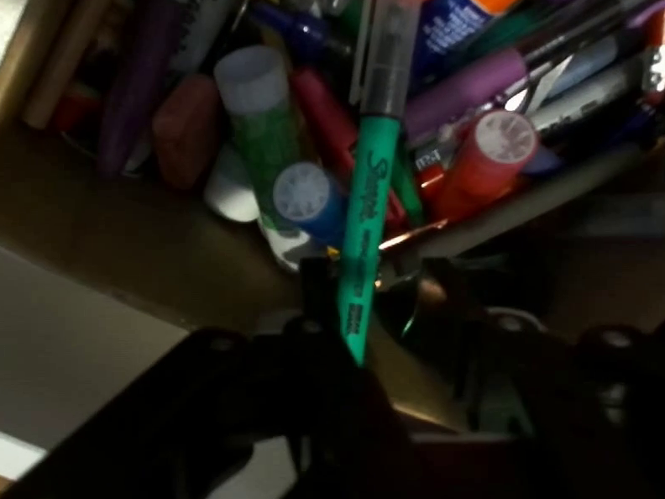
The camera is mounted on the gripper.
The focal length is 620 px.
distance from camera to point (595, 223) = 226 millimetres
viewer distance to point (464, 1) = 182 millimetres
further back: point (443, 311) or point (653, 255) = Point (653, 255)
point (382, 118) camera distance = 169 millimetres
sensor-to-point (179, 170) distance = 185 millimetres
